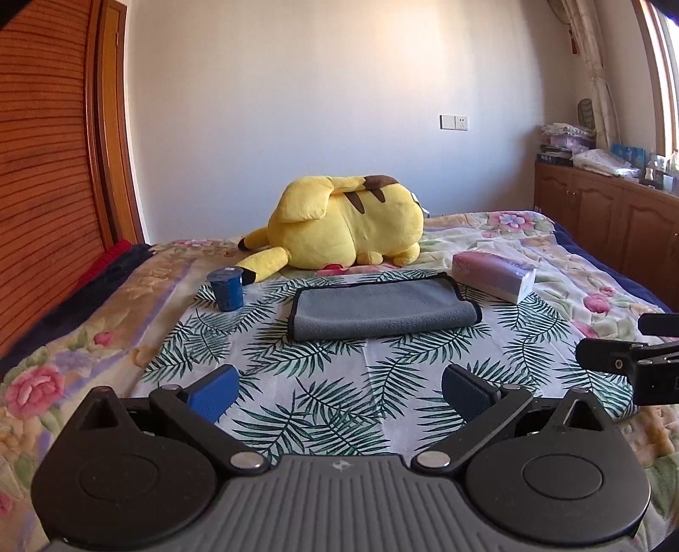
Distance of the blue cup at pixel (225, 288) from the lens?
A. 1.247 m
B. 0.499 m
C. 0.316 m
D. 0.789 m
B
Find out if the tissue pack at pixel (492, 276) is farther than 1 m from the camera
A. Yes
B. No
B
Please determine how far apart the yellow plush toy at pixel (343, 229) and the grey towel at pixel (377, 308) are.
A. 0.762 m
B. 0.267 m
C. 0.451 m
B
